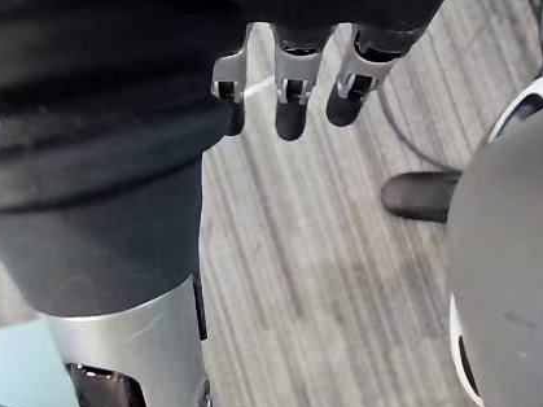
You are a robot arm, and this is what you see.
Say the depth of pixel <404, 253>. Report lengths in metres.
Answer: That's 0.610 metres.
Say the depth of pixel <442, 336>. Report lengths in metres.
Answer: That's 0.590 metres.
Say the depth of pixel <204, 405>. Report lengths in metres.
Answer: That's 0.083 metres.
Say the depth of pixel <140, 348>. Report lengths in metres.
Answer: That's 0.066 metres.
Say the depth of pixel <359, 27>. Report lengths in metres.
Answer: That's 0.117 metres.
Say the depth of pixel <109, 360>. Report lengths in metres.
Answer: That's 0.065 metres.
